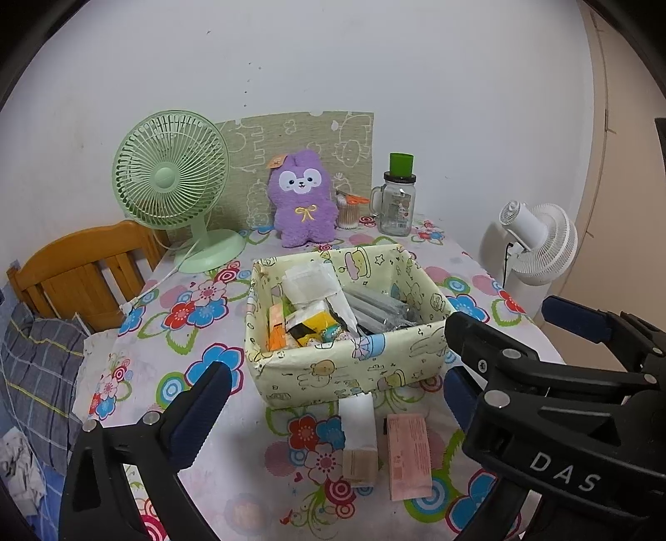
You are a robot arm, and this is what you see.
### teleop here, will the purple plush toy fit between the pads at 3 inches open?
No.

### The pink packet or the green lid: which one is nearer the camera?
pink packet

